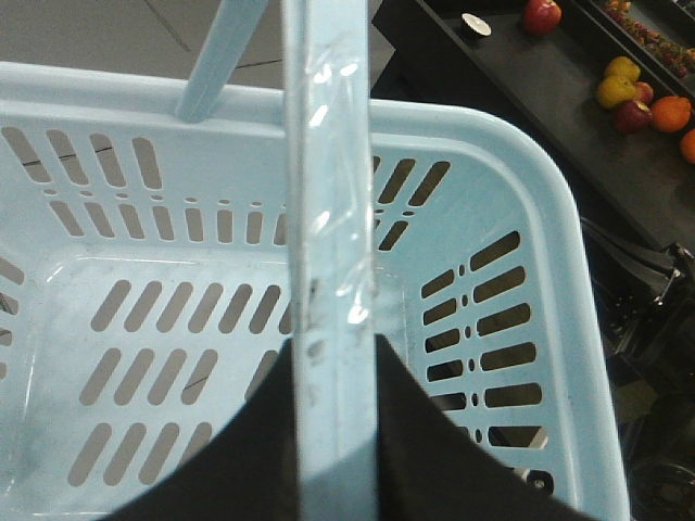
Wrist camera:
how far behind pixel <545, 319>, depth-wise, is pixel <98, 491> in cm? No need to be exact. Write numbers in words.
Five centimetres.
Distance of pixel <545, 319> relative to pixel <223, 411> in cm? No need to be exact. Write numbers in words.
Nineteen centimetres.
If I'm looking through this camera, how far away is pixel <520, 34> in cm? No need to be exact. Write numbers in words.
One hundred thirty-three centimetres.
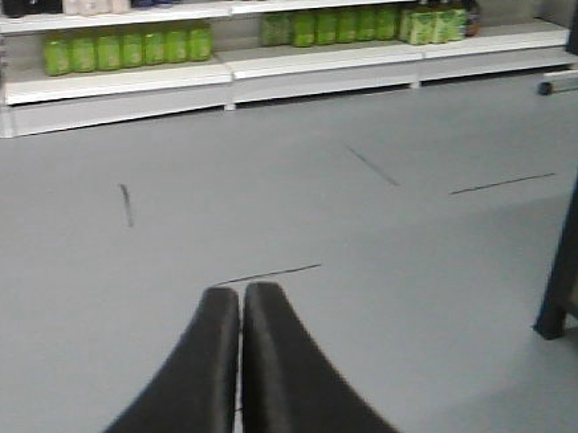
how far behind pixel <341, 252>, depth-wise, is pixel <183, 4> in cm? No need to be exact. Write numbers in words.
Eighty-one centimetres.
Distance of pixel <354, 94> relative to pixel <183, 4> in cm? No need to be exact. Write numbers in words.
Eighty-six centimetres.
If I'm looking through this camera, how far away is pixel <496, 429> in cm? No need to be exact. Write numbers in words.
One hundred thirty-three centimetres.
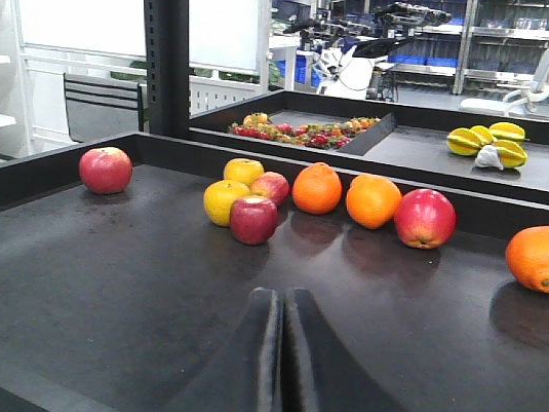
how far behind pixel <9, 385>, depth-wise, is pixel <51, 75> in cm? No need to be exact. Write numbers in words.
Two hundred centimetres.
Distance of pixel <318, 212> relative to pixel <51, 75> in cm? No need to be exact. Write numbers in words.
One hundred ninety-five centimetres.
If I'm looking through this camera, how far away is pixel <435, 161> in cm? No need to be exact. Write numbers in words.
One hundred thirty-four centimetres.
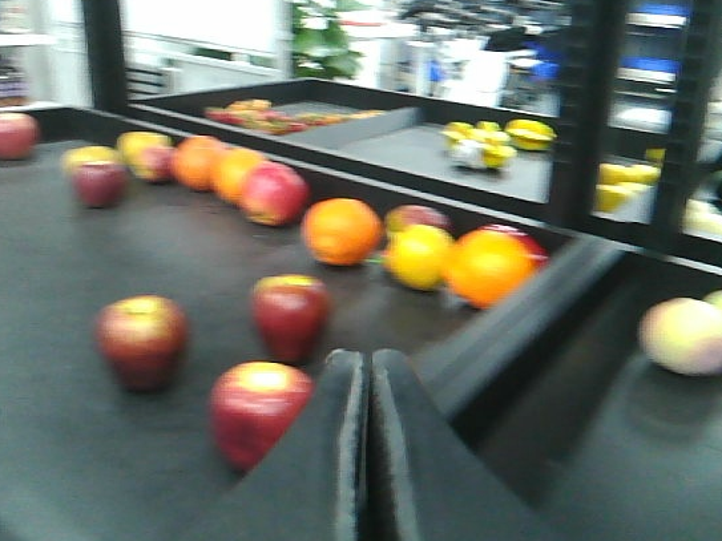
how far behind pixel <17, 222>, depth-wise, is pixel <164, 152> in cm? No need to be exact. Write numbers in words.
Twenty-one centimetres.
Distance of pixel <584, 282> relative to pixel <676, 464> in cm? No need to be exact. Write numbers in words.
Twenty-two centimetres.
If I'm looking through this camera, how far away is pixel <676, 464> in cm? No need to be exact. Write numbers in words.
Fifty-five centimetres.
